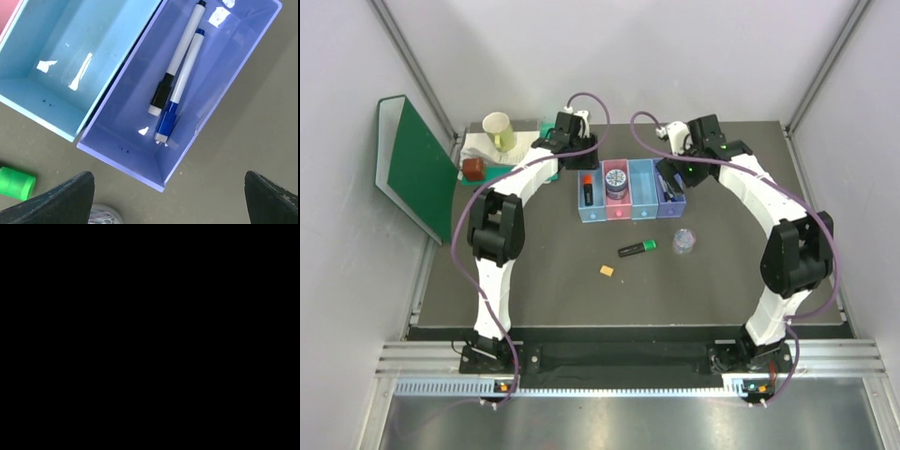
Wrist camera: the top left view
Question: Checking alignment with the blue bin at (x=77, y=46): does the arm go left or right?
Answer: Left.

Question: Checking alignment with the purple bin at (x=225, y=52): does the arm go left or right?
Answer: Right.

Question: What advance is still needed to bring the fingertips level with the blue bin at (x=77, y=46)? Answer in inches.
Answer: ~5.8 inches.

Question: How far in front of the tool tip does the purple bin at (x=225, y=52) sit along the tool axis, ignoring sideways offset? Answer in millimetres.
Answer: ~146 millimetres.

